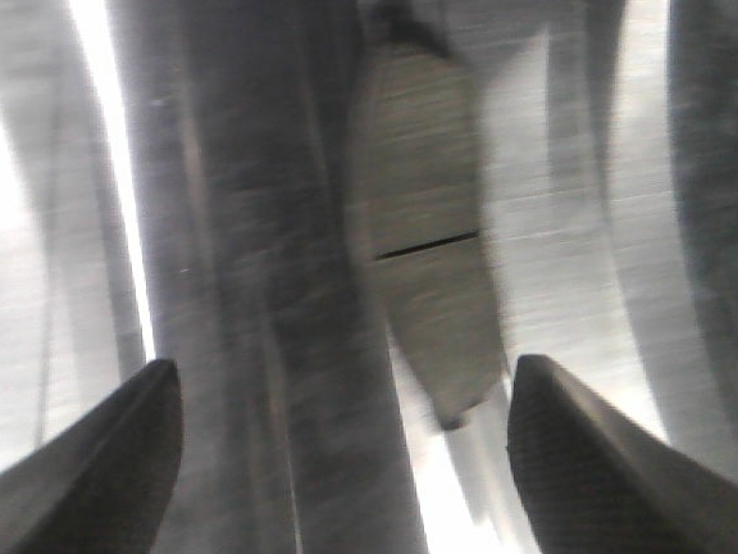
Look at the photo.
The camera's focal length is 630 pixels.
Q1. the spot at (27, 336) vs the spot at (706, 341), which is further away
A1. The spot at (706, 341).

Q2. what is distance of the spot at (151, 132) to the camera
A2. ~165 millimeters.

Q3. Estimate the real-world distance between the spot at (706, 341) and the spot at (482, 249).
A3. ~79 millimeters.

